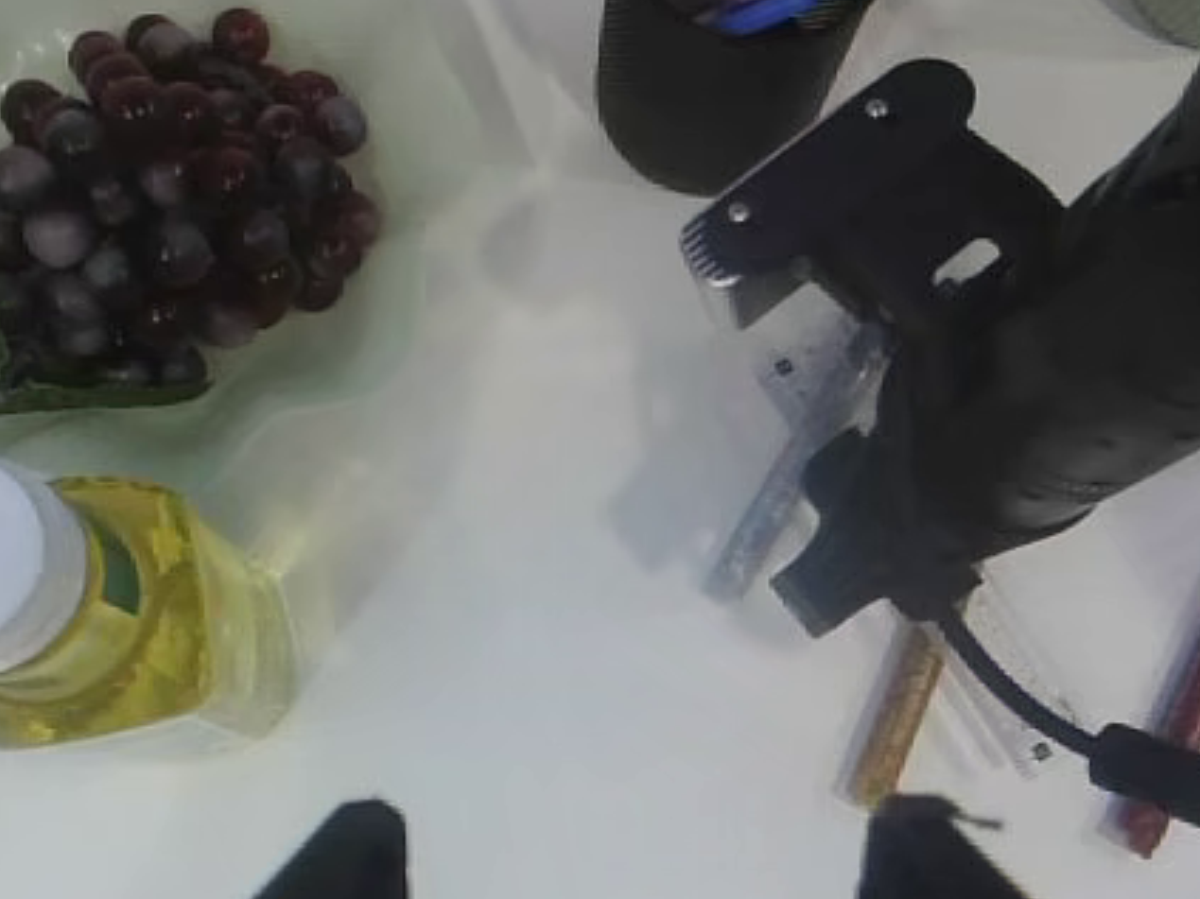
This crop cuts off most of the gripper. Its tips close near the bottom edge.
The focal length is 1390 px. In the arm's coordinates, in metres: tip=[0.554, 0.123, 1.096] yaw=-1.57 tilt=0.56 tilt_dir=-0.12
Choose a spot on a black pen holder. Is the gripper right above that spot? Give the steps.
Black pen holder: pixel (699, 103)
Spot straight below the gripper: (541, 822)
Gap right in the image ≈ 0.043 m
Gap up in the image ≈ 0.219 m
Image right, in the arm's axes = (cos(yaw), sin(yaw)) = (cos(-1.57), sin(-1.57)) = (0.001, -1.000)
Image up, in the arm's axes = (-sin(yaw), cos(yaw)) = (1.000, 0.001)
Move = gap right × image right + gap up × image up = 0.043 × (0.001, -1.000) + 0.219 × (1.000, 0.001) = (0.219, -0.043) m
Target = tip + move = (0.554, 0.123) + (0.219, -0.043) = (0.773, 0.080) m
Length of the move = √(0.219² + (-0.043)²) = 0.223 m
Lined up (within 0.02 m)? 0.223 ≥ 0.02, so no
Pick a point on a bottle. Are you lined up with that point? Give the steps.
Bottle: pixel (75, 608)
Spot straight below the gripper: (541, 822)
Gap right in the image ≈ -0.095 m
Gap up in the image ≈ 0.043 m
Image right, in the arm's axes = (cos(yaw), sin(yaw)) = (cos(-1.57), sin(-1.57)) = (0.001, -1.000)
Image up, in the arm's axes = (-sin(yaw), cos(yaw)) = (1.000, 0.001)
Move = gap right × image right + gap up × image up = -0.095 × (0.001, -1.000) + 0.043 × (1.000, 0.001) = (0.043, 0.095) m
Target = tip + move = (0.554, 0.123) + (0.043, 0.095) = (0.597, 0.218) m
Length of the move = √(0.043² + 0.095²) = 0.104 m
Lined up (within 0.02 m)? 0.104 ≥ 0.02, so no
